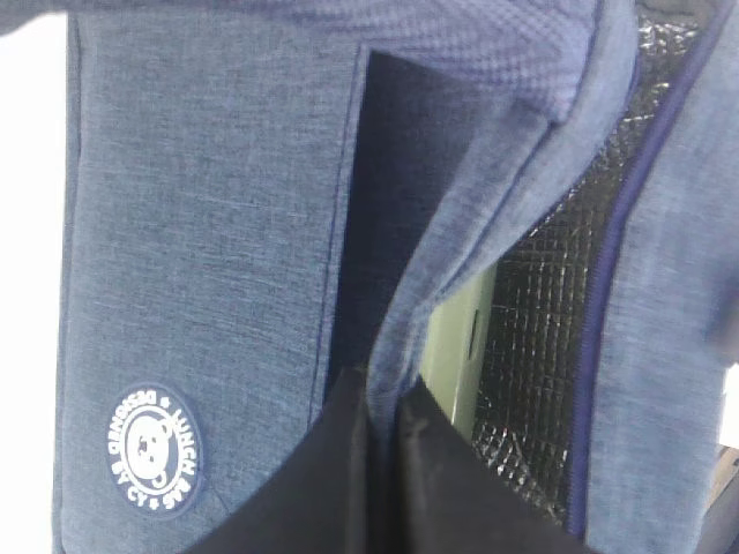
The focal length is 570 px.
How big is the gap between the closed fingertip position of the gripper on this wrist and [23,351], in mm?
185

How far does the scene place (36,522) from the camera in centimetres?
25.2

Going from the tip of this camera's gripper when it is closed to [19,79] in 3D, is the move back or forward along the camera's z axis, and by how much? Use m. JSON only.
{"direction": "forward", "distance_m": 0.099}

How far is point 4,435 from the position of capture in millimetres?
235

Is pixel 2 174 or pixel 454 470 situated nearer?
pixel 454 470

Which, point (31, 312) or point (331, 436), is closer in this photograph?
point (331, 436)

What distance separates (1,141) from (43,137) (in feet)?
0.05

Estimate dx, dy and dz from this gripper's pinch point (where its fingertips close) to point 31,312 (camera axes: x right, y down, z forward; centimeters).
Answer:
(-14.1, -1.3, 11.6)

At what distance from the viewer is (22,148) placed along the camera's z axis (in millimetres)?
223

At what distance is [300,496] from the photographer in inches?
2.84

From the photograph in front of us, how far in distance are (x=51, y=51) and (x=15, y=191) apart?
0.06 m

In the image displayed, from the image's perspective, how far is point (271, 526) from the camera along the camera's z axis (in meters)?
0.07

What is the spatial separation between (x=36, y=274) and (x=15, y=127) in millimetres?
59

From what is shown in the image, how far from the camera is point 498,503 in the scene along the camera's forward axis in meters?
0.07

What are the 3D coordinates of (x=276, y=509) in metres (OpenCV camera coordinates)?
(-0.011, 0.031, 0.069)

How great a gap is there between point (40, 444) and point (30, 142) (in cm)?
12.9

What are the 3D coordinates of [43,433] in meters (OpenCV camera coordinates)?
(-0.141, 0.076, 0.248)

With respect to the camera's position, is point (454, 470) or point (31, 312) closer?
point (454, 470)

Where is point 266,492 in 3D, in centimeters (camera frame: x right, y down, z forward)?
(-1.3, 3.0, 7.4)

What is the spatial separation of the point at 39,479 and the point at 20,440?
2.4 centimetres

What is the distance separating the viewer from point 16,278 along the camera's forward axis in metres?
0.23

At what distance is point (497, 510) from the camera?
6.9 cm

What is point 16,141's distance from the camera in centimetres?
22.2
